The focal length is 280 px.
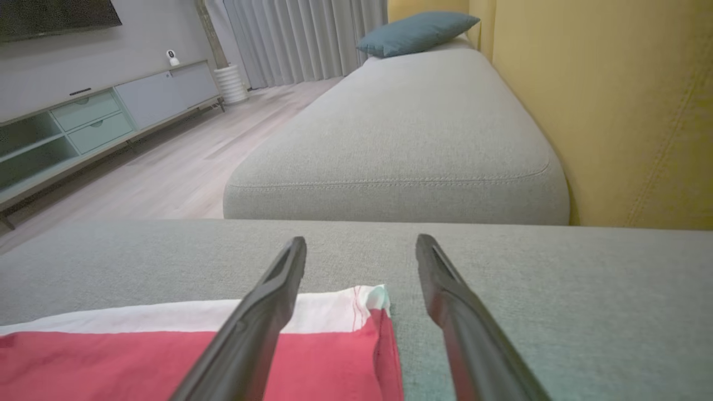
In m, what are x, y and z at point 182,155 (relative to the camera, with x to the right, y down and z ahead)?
(-1.178, -0.455, 1.837)

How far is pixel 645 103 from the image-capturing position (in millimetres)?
247

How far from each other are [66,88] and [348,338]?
2845mm

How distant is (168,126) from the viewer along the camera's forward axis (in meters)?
2.635

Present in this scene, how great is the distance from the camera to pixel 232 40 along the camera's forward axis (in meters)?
3.323

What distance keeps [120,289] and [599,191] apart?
511mm

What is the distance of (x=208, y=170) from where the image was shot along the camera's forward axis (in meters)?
1.507

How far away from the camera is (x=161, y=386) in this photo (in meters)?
0.126

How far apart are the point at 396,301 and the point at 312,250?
0.292 ft

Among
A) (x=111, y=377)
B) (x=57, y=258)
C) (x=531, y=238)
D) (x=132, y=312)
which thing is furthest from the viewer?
(x=57, y=258)

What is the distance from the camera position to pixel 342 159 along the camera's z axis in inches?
16.94

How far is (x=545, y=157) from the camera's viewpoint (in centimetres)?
36.9

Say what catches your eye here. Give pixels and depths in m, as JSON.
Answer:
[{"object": "garment", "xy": [139, 367], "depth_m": 0.133}, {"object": "teal pillow", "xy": [414, 32], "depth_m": 1.235}, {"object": "yellow backrest", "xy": [613, 111], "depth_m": 0.288}]

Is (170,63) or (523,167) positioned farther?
(170,63)

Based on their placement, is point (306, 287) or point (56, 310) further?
point (56, 310)

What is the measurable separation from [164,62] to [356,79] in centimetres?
262.0

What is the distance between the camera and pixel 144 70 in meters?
2.344

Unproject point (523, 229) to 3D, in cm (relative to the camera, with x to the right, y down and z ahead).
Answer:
(13.4, 0.6, 21.9)
